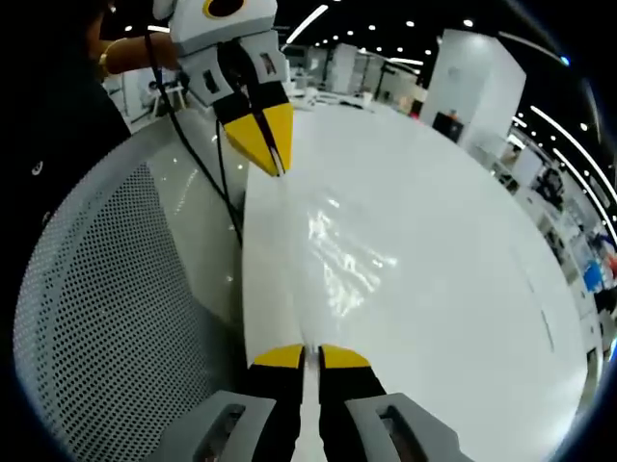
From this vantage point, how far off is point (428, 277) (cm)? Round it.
23
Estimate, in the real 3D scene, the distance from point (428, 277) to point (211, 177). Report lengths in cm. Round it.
32
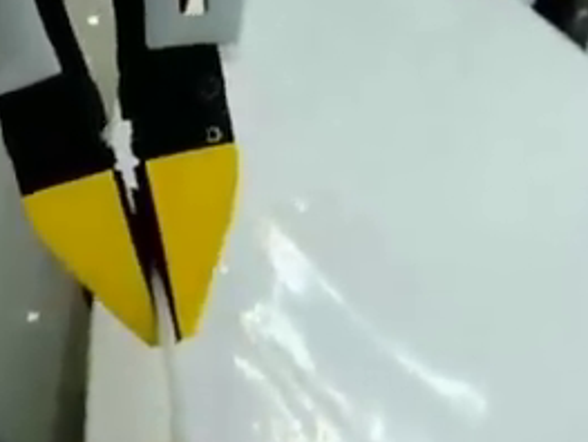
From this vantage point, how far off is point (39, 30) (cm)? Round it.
8
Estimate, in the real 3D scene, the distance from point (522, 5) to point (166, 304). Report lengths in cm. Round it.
157
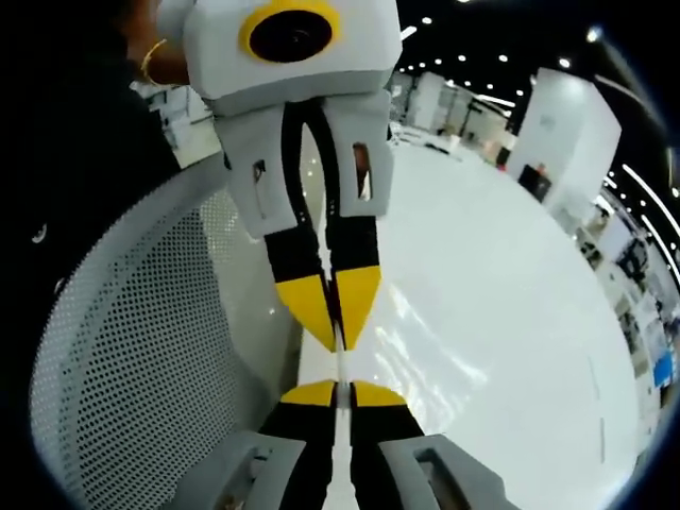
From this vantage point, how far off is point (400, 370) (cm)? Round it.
20
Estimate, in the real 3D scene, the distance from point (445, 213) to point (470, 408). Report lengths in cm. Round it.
39
